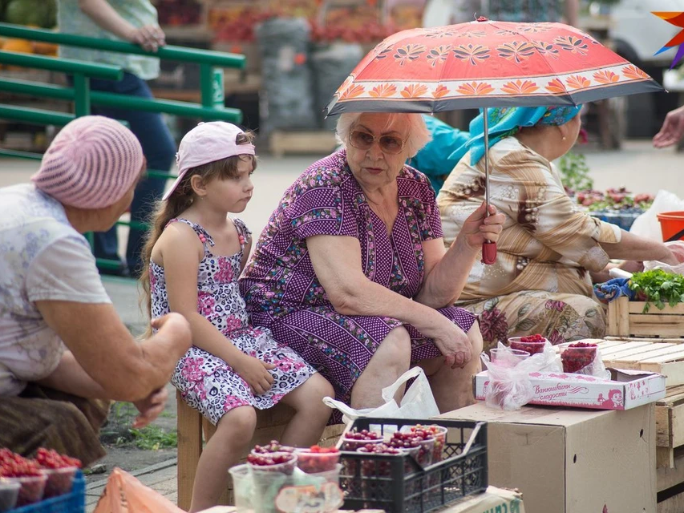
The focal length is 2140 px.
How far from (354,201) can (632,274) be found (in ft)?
6.18

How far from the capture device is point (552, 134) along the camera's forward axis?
26.9 ft

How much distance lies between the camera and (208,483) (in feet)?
19.5

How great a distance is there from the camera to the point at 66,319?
440 cm

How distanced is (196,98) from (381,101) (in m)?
21.2

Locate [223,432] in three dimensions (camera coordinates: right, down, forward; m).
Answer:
(-0.33, 0.48, 5.89)

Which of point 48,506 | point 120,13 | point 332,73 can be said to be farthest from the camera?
point 332,73

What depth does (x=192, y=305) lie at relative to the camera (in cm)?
611

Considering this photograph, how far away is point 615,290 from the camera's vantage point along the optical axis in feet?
25.9

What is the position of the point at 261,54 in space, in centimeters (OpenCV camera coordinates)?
(-107, -270, 2858)

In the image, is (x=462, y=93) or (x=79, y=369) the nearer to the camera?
(x=79, y=369)

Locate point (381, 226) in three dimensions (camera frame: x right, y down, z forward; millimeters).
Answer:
(127, -97, 6918)

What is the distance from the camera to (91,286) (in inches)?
174

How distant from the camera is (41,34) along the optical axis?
1164cm

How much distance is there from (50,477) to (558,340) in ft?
14.0

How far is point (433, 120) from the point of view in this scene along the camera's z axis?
31.3 feet

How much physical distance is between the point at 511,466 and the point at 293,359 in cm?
90

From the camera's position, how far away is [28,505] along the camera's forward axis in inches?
153

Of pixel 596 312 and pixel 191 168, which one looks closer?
pixel 191 168

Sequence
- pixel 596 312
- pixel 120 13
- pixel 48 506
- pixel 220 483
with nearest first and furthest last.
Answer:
1. pixel 48 506
2. pixel 220 483
3. pixel 596 312
4. pixel 120 13

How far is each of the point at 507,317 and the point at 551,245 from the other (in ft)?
1.05

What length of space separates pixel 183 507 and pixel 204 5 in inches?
888

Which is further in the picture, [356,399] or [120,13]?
[120,13]
